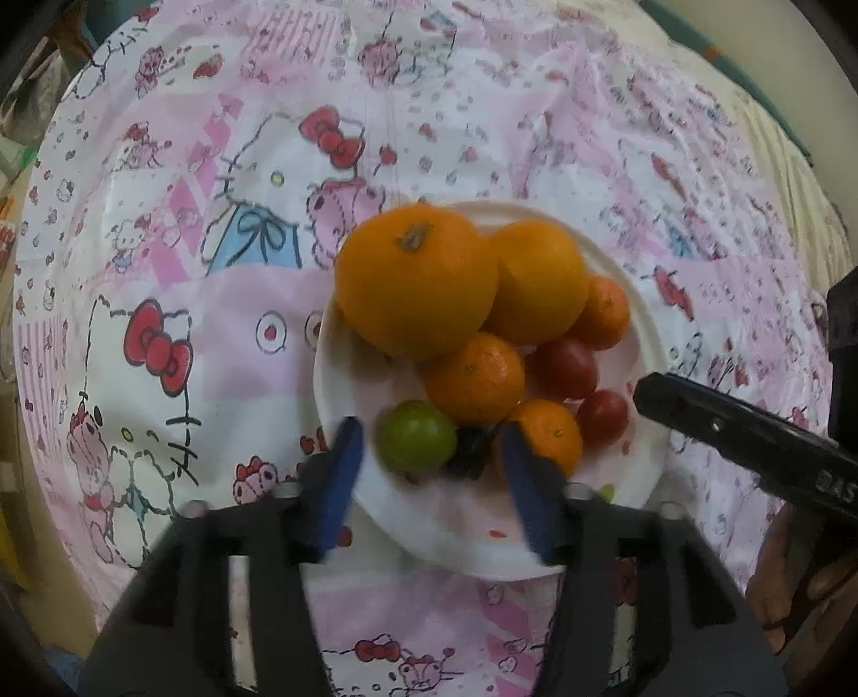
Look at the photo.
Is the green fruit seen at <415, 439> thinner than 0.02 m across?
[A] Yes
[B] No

[B] No

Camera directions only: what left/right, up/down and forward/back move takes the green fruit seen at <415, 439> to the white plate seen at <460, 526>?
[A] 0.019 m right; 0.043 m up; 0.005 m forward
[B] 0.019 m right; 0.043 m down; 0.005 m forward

[B] 0.019 m right; 0.043 m down; 0.005 m forward

